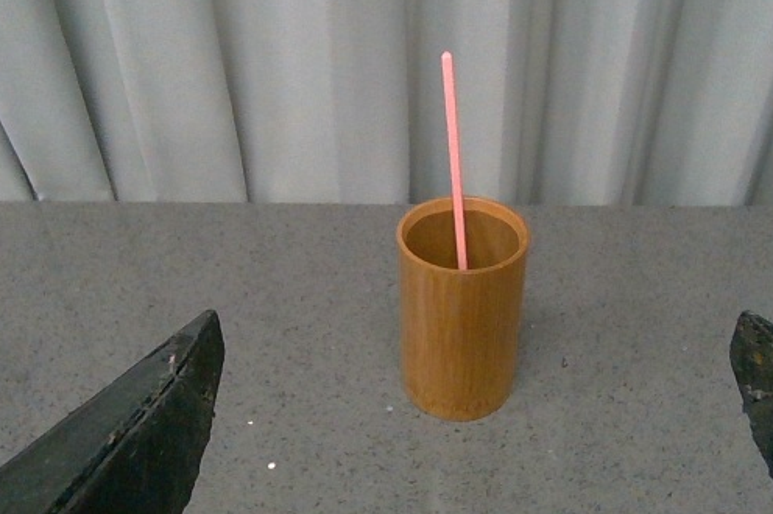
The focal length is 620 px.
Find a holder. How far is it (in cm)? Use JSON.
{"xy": [460, 309], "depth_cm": 36.3}
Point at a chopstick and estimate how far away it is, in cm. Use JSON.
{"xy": [452, 154], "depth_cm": 41.0}
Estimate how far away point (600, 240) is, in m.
0.598
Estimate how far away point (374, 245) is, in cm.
59.0
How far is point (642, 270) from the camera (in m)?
0.559
